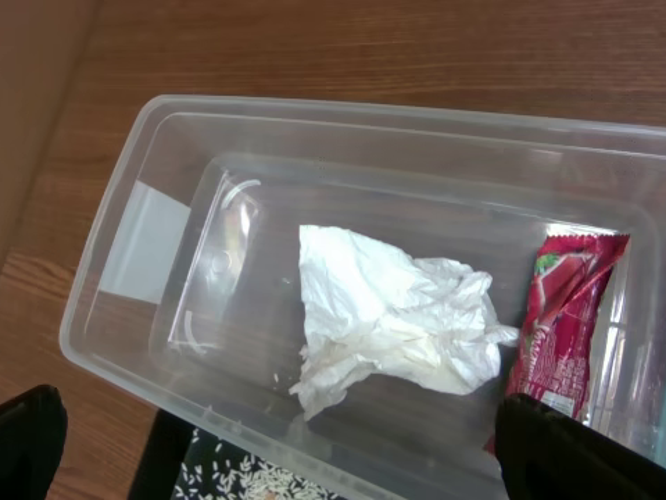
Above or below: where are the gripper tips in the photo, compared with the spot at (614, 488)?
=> above
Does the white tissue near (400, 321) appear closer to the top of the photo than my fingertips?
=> yes
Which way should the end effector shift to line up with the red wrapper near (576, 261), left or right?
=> right
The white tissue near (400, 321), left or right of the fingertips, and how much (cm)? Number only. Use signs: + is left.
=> -7.1
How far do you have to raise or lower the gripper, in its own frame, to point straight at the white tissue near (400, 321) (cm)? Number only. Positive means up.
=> -8.4
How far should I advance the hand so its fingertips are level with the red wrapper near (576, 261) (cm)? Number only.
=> 15.5
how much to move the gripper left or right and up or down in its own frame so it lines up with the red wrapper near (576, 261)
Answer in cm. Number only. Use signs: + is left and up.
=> -16.6, -4.4
